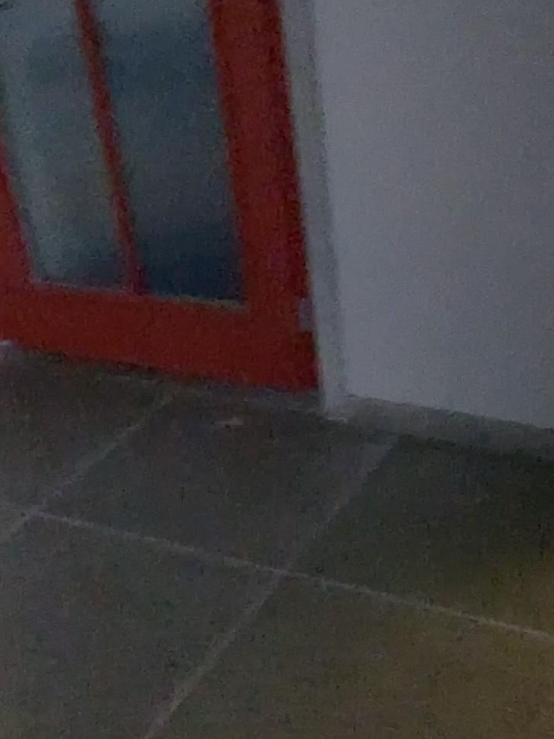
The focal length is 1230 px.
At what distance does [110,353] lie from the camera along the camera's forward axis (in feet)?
11.8

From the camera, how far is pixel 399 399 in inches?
122

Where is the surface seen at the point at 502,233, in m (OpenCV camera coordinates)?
(0.51, -0.31, 2.75)

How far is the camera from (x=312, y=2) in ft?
8.94

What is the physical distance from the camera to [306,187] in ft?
9.62

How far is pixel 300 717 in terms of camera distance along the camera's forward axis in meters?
2.27

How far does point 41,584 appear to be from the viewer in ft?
8.92

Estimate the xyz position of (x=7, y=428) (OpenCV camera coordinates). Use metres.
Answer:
(-0.73, 0.16, 3.37)

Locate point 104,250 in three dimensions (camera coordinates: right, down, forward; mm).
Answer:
(-552, -385, 3992)

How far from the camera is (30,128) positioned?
13.3ft

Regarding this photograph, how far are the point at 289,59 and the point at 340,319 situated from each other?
653 millimetres

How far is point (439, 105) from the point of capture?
2685mm

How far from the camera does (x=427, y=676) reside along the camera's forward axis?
2.32 metres
